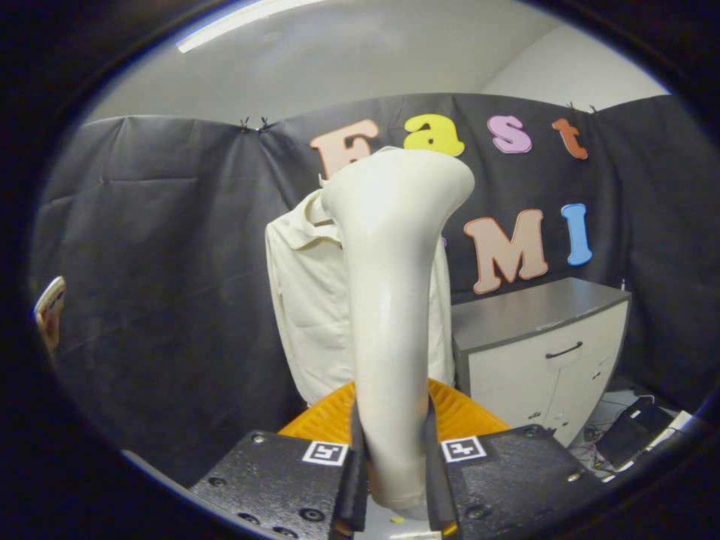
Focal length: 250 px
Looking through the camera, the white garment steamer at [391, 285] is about 9 cm away.
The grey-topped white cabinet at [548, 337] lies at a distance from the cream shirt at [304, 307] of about 55 cm.
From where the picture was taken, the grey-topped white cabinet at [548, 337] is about 40 cm away.
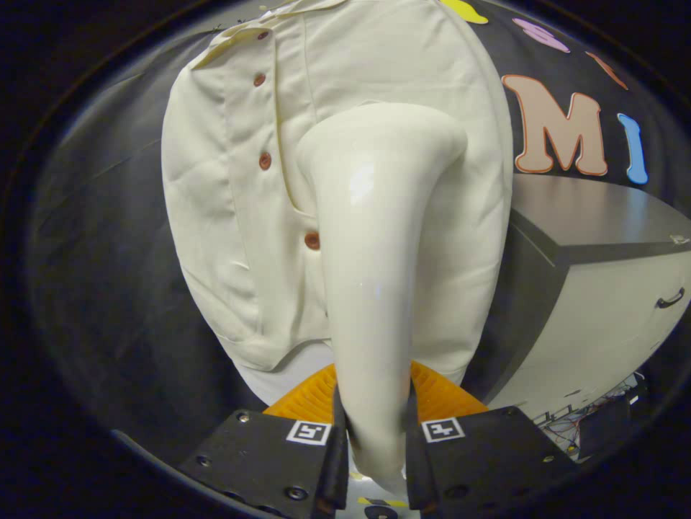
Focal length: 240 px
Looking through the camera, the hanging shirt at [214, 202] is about 20 cm away.
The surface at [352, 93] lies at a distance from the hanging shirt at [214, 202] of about 17 cm.
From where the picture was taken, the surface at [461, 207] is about 14 cm away.
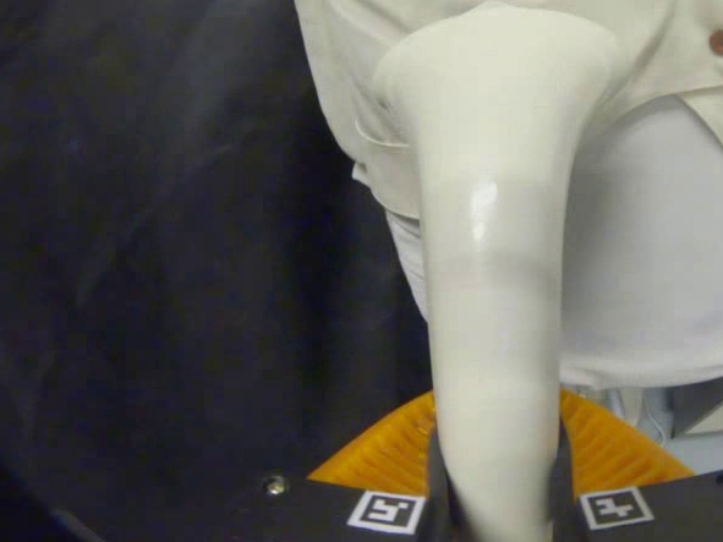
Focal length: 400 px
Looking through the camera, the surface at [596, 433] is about 9 cm away.
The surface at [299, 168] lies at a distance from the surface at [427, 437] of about 34 cm.
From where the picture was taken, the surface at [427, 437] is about 11 cm away.
